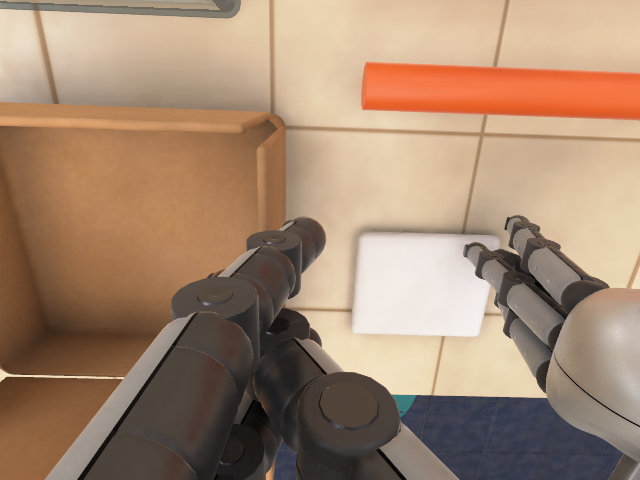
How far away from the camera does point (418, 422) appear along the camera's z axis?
1535mm

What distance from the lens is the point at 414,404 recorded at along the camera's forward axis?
149.9 centimetres

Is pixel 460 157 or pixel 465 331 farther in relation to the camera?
pixel 465 331

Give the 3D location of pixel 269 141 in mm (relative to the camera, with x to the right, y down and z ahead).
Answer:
(-21, -42, 158)

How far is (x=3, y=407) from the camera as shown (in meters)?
0.263

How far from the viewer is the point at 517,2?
253 millimetres

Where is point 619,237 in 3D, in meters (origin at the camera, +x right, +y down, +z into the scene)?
(0.256, -0.002, 0.317)

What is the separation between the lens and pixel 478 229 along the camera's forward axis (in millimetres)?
314

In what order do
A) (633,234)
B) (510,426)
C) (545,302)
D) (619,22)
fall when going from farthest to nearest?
(510,426), (633,234), (619,22), (545,302)

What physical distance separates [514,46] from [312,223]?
23.7 cm

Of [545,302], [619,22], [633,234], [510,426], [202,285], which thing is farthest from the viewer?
[510,426]

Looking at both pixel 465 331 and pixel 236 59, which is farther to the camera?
pixel 465 331

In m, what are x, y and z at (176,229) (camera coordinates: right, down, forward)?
(-0.119, -0.009, 0.309)

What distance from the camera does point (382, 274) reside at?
1.035 feet

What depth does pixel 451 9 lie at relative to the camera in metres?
0.254

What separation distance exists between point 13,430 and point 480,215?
14.70 inches

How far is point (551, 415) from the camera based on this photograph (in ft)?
5.007

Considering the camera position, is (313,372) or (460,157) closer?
(313,372)

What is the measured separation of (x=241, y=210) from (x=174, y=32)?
5.26 inches

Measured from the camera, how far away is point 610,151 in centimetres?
29.0

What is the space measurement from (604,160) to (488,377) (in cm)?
22.3

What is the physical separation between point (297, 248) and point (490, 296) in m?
0.288

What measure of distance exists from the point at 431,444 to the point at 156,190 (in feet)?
5.543
